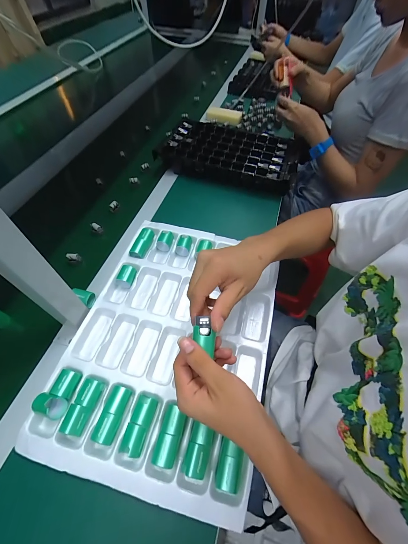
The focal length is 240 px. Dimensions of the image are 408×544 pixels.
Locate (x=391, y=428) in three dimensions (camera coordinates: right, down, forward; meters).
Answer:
(0.168, 0.140, 0.203)

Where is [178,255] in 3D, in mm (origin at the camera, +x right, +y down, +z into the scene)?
(-55, -34, 520)

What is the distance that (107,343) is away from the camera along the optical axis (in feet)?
1.298

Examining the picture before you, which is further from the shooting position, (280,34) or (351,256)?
(280,34)

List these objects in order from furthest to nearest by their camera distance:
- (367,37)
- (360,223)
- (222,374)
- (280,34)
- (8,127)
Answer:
(8,127), (280,34), (367,37), (360,223), (222,374)

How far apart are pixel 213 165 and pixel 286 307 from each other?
78.6 centimetres

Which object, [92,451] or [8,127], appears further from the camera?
[8,127]

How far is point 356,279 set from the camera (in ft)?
1.070

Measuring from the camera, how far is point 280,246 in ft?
1.166

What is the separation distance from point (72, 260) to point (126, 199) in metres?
0.225

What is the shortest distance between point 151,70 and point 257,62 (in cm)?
48.5

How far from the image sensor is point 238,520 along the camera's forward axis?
0.265 m

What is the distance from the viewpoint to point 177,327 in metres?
0.408

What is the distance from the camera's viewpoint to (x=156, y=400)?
34.0 cm

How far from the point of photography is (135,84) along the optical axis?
108.2cm

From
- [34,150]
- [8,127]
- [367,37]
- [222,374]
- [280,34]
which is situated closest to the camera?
[222,374]

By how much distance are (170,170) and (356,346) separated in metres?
0.623

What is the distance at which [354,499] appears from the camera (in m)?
0.262

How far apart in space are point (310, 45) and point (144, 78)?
807 mm

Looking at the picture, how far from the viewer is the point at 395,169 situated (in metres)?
0.584

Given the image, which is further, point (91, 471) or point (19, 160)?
point (19, 160)

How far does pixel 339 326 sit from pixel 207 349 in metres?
0.217

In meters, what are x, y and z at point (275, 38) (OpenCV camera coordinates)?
(0.313, -1.019, 1.097)
